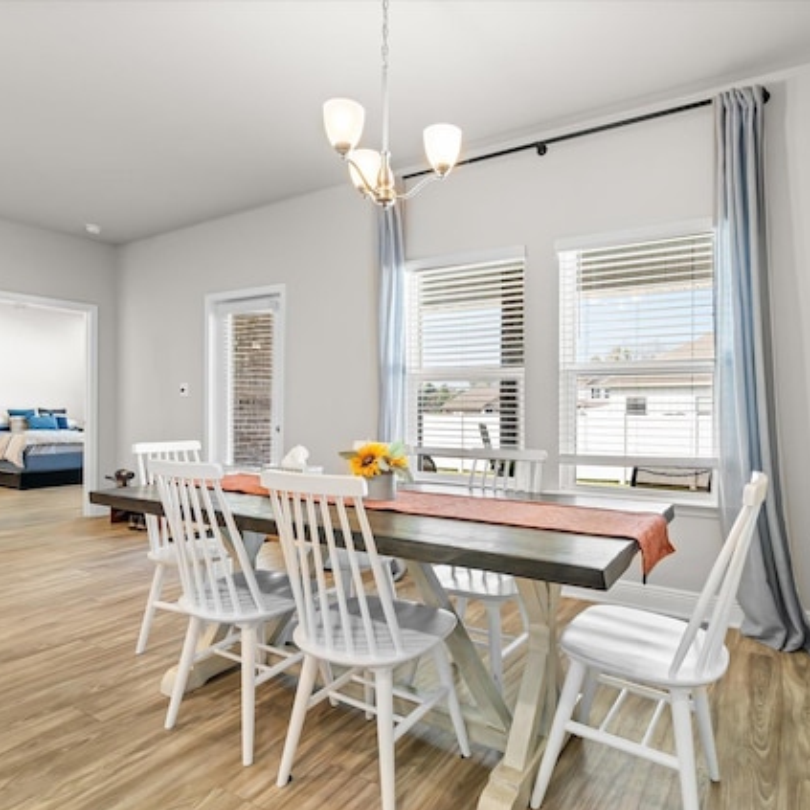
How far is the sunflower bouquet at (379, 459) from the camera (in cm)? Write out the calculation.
Edges: (341, 455), (407, 454)
Physical size ≈ 25.5 cm
Size in pixels = √((407 − 341)² + (455 − 454)²) = 66 px
Focal length ≈ 590 px
Distance = focal length × physical size / size in pixels = 590 × 25.5 / 66 = 228.0 cm
